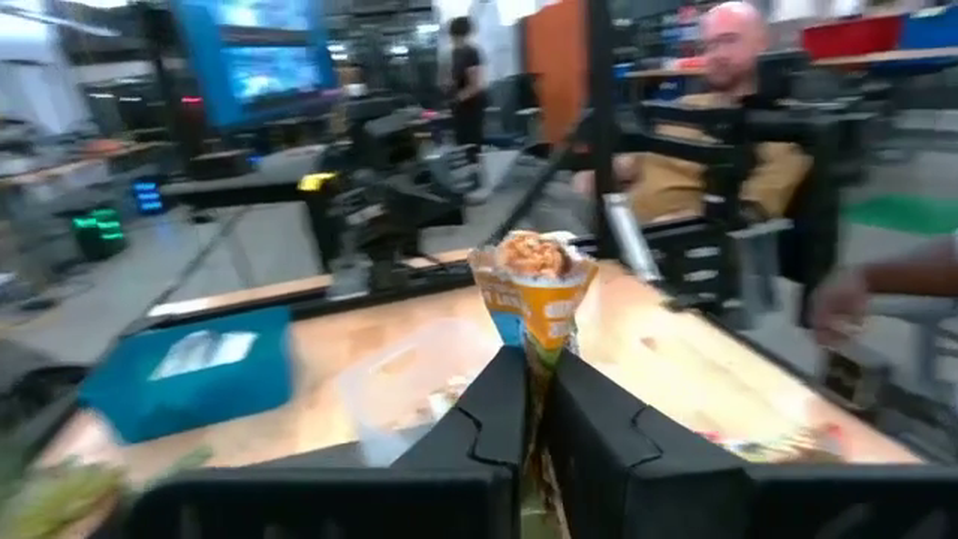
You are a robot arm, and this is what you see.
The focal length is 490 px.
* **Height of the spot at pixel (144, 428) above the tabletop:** 19 millimeters
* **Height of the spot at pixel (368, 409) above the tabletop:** 39 millimeters
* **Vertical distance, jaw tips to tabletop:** 246 millimeters
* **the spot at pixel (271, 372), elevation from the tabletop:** 44 millimeters
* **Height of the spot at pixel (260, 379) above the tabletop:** 39 millimeters
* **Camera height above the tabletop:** 308 millimeters
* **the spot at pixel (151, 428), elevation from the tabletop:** 17 millimeters
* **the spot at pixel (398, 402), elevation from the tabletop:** 40 millimeters
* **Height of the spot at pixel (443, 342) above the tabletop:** 62 millimeters
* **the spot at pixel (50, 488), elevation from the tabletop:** 89 millimeters
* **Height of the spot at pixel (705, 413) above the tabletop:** 0 millimeters
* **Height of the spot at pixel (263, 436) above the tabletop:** 0 millimeters
